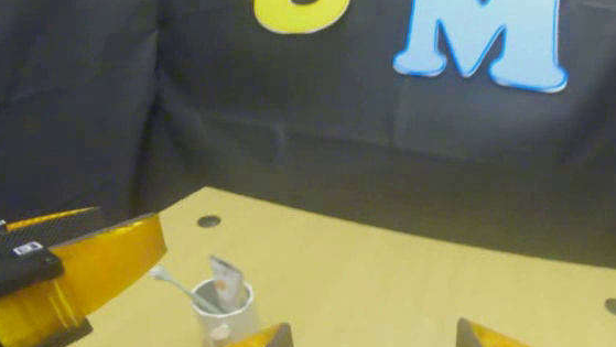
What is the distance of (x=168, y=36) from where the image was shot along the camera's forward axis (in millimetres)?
1040

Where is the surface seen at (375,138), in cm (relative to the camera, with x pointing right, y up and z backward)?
(14.8, 9.0, -77.6)

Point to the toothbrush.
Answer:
[180,288]

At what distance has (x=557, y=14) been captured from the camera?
48.5 cm

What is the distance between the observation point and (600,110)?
0.489m

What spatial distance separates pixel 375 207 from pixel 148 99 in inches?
33.08

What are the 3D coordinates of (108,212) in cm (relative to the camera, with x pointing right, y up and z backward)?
(-68.4, -13.3, -105.4)

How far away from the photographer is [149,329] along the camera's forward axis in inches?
17.82

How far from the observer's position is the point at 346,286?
558 millimetres

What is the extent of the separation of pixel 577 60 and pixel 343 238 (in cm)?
62.9

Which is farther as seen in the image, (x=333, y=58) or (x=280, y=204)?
(x=280, y=204)

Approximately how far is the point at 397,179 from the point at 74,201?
0.990 metres

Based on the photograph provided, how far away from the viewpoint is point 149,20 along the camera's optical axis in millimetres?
984

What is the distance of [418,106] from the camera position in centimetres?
70.1

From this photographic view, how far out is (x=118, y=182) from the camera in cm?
106.7

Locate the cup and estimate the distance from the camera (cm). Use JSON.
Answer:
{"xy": [225, 322], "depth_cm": 36.4}

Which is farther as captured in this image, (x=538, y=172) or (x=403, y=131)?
(x=403, y=131)

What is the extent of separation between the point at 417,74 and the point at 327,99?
222 mm
